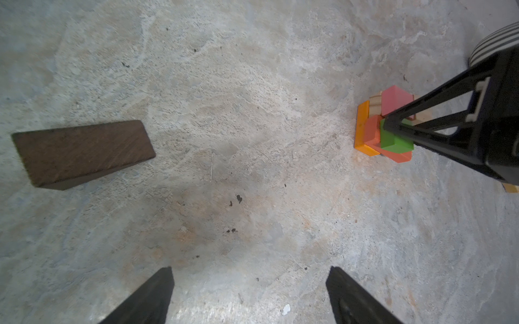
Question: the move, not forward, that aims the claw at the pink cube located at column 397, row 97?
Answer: 16.0 centimetres right / 6.8 centimetres up

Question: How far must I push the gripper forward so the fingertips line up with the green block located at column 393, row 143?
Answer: About 11.6 centimetres

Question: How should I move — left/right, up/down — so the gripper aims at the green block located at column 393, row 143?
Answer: 14.9 centimetres right / 2.9 centimetres up

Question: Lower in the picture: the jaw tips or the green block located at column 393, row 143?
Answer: The jaw tips

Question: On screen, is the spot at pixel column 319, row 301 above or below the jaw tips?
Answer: Below

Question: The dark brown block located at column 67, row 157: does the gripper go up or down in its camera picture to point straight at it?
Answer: Up

